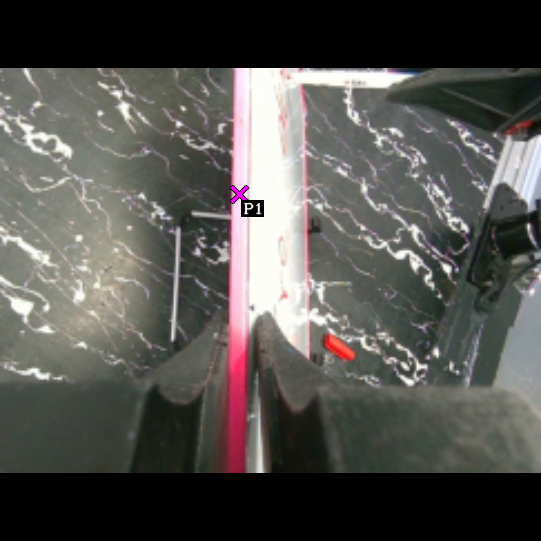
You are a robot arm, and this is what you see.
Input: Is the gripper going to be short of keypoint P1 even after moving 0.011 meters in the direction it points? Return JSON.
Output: {"estimate": true}
